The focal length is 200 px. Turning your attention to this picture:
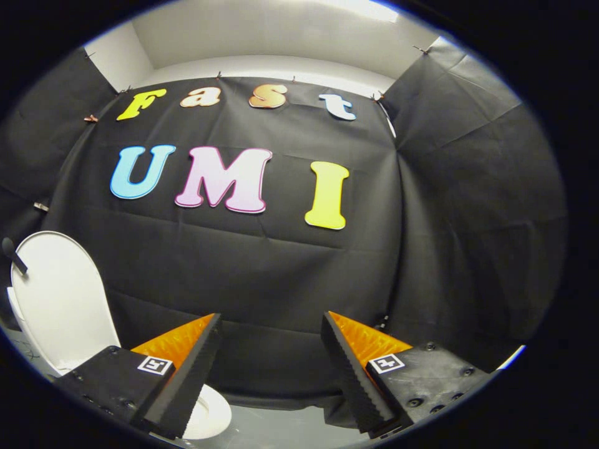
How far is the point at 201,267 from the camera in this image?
0.638 meters

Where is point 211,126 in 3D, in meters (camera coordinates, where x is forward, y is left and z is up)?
(0.844, 0.417, 0.573)

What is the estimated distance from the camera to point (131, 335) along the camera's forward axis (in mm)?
492

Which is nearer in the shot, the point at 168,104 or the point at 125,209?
the point at 125,209

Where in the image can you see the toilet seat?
(209, 418)

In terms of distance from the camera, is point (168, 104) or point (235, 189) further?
point (168, 104)

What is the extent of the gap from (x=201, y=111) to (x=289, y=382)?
1548 mm

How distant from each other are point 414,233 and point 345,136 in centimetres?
61.9

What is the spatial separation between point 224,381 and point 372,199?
1.054m

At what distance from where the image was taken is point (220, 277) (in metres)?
0.640

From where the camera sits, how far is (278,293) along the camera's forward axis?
25.86 inches

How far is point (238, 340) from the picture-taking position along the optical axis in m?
0.581

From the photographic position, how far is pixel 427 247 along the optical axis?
70.3cm

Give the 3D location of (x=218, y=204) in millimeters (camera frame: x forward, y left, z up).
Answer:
(715, 300, 87)

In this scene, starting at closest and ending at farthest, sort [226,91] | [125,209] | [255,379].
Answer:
[255,379] < [125,209] < [226,91]

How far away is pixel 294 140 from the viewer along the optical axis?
0.872 metres

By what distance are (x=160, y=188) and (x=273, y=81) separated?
1.099m

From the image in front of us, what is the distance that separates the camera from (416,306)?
654mm

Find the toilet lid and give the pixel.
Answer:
(66, 299)
